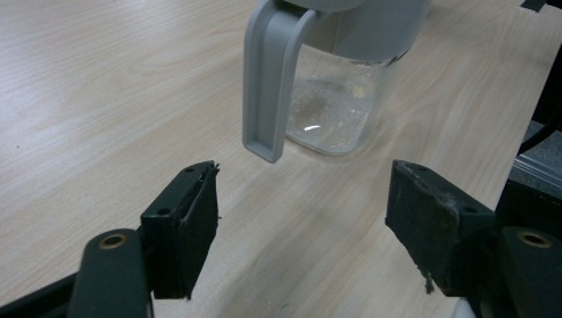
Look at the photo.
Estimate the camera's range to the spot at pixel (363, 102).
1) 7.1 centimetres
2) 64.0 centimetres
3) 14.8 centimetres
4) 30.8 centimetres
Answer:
3
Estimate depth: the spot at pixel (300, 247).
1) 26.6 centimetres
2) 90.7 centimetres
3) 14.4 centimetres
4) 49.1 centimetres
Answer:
3
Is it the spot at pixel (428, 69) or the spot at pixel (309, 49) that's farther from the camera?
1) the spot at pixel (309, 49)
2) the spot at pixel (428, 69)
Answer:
2
